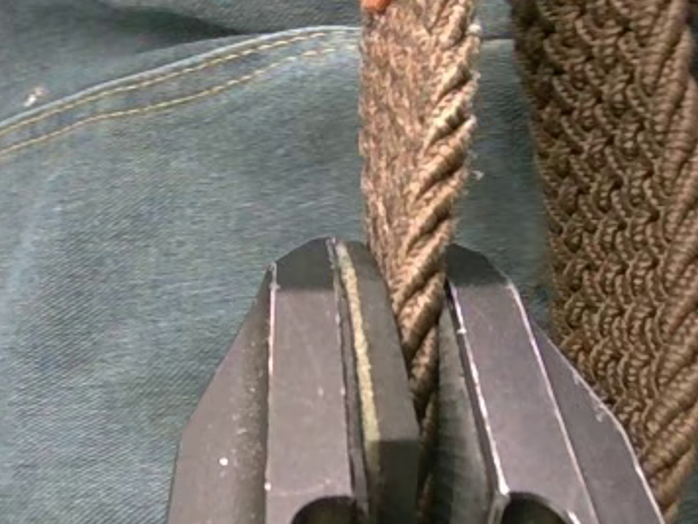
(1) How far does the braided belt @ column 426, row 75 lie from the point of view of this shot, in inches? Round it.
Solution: 3 in
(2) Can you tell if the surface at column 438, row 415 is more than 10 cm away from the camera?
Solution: no
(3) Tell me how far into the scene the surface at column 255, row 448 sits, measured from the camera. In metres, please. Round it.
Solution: 0.06 m
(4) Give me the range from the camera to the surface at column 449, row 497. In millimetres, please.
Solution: 68 mm
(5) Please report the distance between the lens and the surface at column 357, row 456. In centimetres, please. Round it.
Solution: 6 cm
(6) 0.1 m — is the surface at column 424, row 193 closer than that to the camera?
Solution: yes
